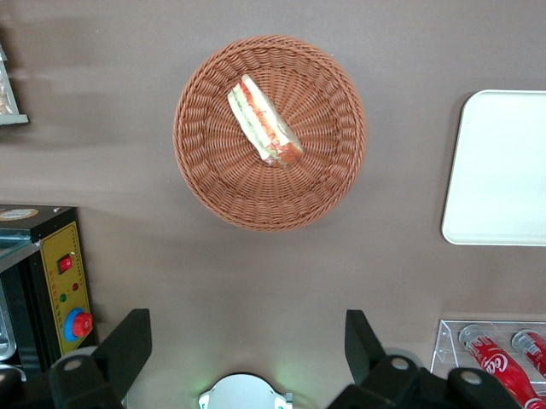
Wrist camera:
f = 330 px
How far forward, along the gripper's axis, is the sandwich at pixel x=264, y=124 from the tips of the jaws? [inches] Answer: 12.1 in.
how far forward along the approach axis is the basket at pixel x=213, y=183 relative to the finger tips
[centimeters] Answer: 40.2 cm.
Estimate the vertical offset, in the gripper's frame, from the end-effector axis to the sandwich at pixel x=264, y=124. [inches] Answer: 4.6 in up.
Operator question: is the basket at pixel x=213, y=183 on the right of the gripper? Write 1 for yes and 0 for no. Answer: 0
